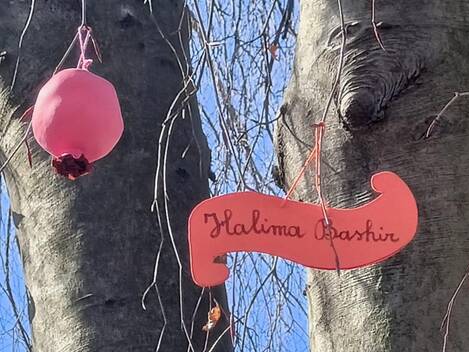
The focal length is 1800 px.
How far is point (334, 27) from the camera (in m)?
2.052
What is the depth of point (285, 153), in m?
2.068
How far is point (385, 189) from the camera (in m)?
1.902
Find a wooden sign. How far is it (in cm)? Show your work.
Position in the image: (302, 230)
Opposite edges: (190, 240), (416, 220)
Apparent span = sqrt((416 - 190)^2 + (240 - 220)^2) = 227 px
Real span: about 24.0 cm
Depth = focal length * real span / apparent span = 1800 * 24.0 / 227 = 190.3 cm
